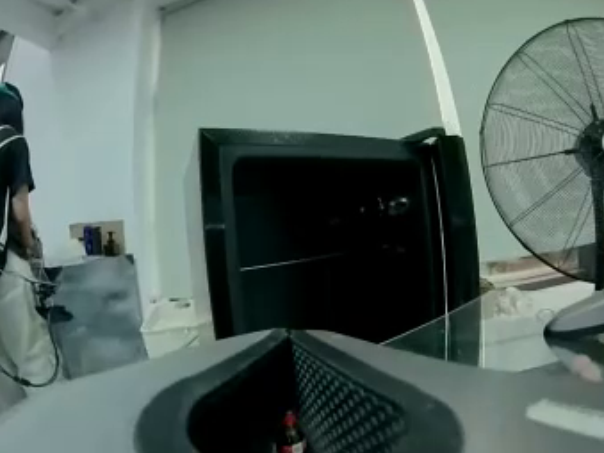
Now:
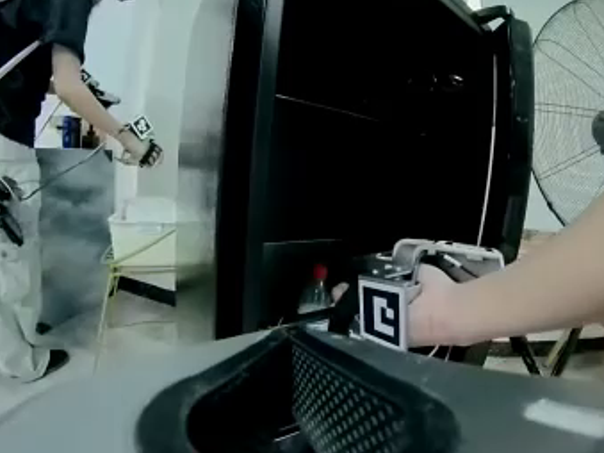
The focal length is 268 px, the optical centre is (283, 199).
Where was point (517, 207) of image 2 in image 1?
[470, 299]
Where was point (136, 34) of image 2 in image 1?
[137, 143]
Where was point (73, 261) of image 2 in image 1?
[110, 361]
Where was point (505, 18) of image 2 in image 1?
[437, 136]
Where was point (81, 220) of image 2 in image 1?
[111, 320]
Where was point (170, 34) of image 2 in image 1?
[167, 138]
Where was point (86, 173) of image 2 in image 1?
[111, 279]
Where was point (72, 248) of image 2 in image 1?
[107, 349]
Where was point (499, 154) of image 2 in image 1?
[448, 258]
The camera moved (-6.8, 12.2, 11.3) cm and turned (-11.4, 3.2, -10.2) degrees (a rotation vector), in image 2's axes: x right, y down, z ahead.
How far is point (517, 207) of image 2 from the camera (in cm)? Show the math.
In image 1: (470, 299)
Lens distortion: too large to triangulate
Estimated depth: about 30.2 cm
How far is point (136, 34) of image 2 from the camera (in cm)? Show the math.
In image 1: (137, 143)
Lens distortion: too large to triangulate
Estimated depth: about 122.9 cm
